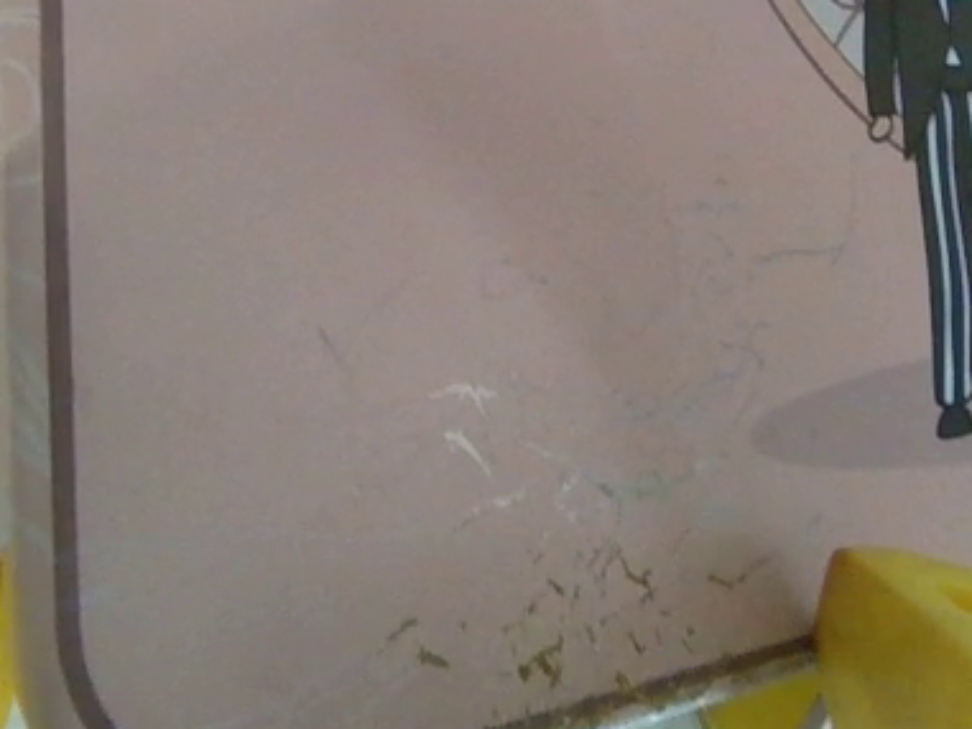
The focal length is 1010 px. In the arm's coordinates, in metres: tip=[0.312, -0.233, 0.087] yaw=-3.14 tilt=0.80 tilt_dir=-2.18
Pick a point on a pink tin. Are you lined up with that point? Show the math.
Pink tin: pixel (373, 126)
Where the gripper would land if lowered vertically: (415, 608)
Error right in the image ≈ -0.010 m
Error up in the image ≈ 0.042 m
Image right, in the arm's axes = (cos(yaw), sin(yaw)) = (cos(-3.14), sin(-3.14)) = (-1.000, -0.002)
Image up, in the arm's axes = (-sin(yaw), cos(yaw)) = (0.002, -1.000)
Move = error right · image right + error up · image up = -0.010 · (-1.000, -0.002) + 0.042 · (0.002, -1.000) = (0.010, -0.042) m
Goal = tip + move = (0.312, -0.233) + (0.010, -0.042) = (0.322, -0.275) m
Distance to move = √(0.010² + (-0.042)²) = 0.043 m
Lined up (within 0.02 m)? 0.043 ≥ 0.02, so no
